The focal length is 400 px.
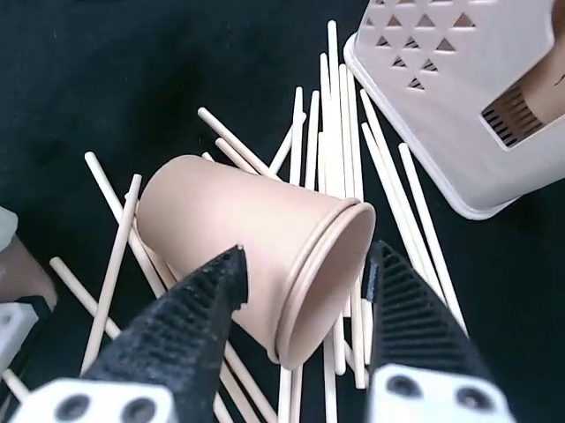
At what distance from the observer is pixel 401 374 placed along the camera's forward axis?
8.0cm

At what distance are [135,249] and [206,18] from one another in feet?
0.518

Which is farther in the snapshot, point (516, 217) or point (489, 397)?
point (516, 217)

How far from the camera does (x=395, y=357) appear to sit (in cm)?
8.8

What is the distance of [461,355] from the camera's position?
8.7 cm

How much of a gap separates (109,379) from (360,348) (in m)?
0.152

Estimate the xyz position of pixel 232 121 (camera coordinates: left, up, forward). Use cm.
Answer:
(3.5, 5.5, 24.3)

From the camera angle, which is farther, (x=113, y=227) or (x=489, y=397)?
(x=113, y=227)

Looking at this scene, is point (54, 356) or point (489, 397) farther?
point (54, 356)

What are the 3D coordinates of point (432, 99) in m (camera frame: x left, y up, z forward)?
(-0.078, 0.062, 0.218)

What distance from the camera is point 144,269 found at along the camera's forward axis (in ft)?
0.695

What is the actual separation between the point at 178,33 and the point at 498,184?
0.211 metres

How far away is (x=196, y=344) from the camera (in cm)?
9.3

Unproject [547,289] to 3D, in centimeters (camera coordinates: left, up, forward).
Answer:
(-14.9, -4.5, 23.1)

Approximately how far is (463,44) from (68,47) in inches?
8.98

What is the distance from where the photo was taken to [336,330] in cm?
20.7

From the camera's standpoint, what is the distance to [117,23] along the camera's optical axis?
25.5cm

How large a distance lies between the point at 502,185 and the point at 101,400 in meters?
0.200

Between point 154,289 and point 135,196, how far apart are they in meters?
0.052

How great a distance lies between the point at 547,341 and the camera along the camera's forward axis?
0.222m

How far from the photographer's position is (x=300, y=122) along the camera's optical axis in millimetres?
246
